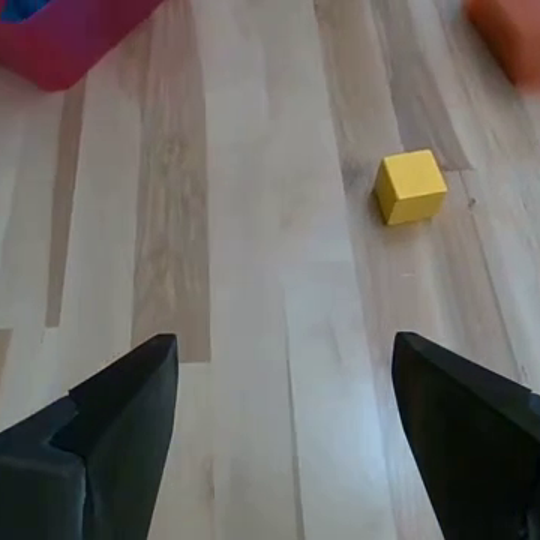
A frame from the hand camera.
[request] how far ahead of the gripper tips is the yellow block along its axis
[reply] 17.9 cm.
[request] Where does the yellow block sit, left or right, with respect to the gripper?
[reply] Right.
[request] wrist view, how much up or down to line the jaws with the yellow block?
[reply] 0.5 cm up.
